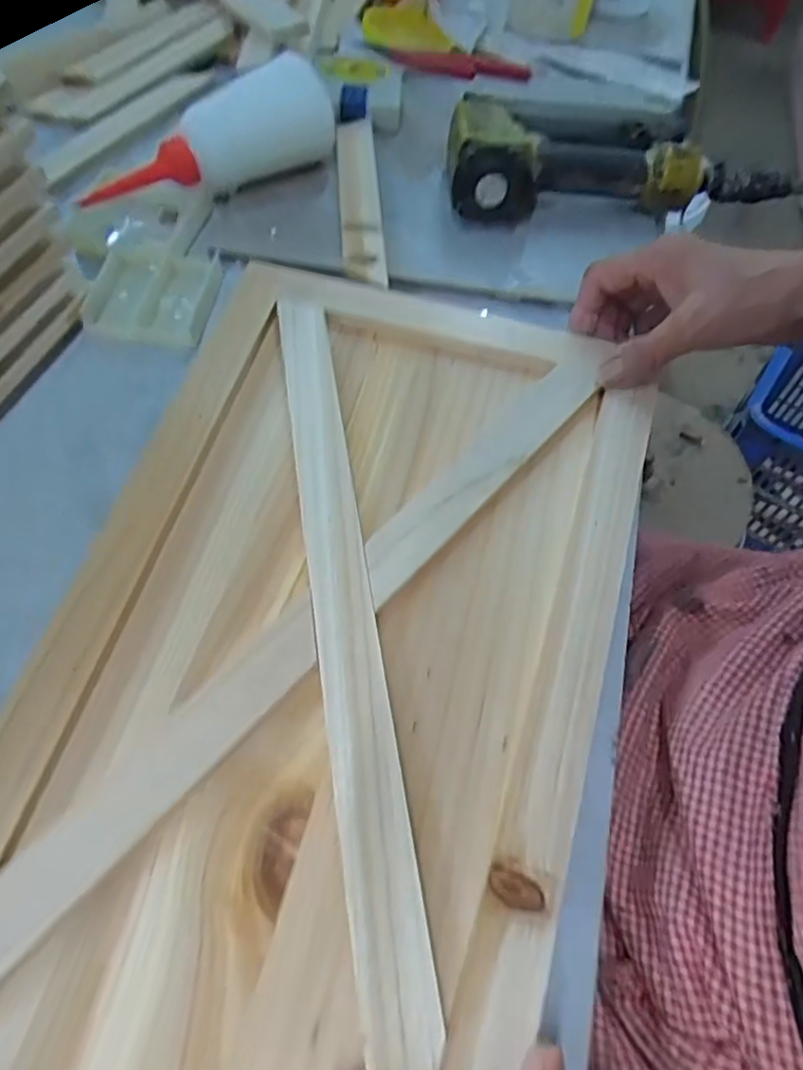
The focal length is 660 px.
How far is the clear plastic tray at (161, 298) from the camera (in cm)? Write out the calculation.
Edge pixels: (90, 285), (212, 309)
Physical size ≈ 7.7 cm
Apparent size = √((212 − 90)² + (309 − 285)²) = 124 px
Distance = focal length × physical size ÷ apparent size = 660 × 7.7 ÷ 124 = 41.0 cm
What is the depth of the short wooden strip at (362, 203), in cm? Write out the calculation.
Edge pixels: (352, 122), (368, 283)
Physical size ≈ 11.3 cm
Apparent size = √((368 − 352)² + (283 − 122)²) = 162 px
Distance = focal length × physical size ÷ apparent size = 660 × 11.3 ÷ 162 = 46.0 cm
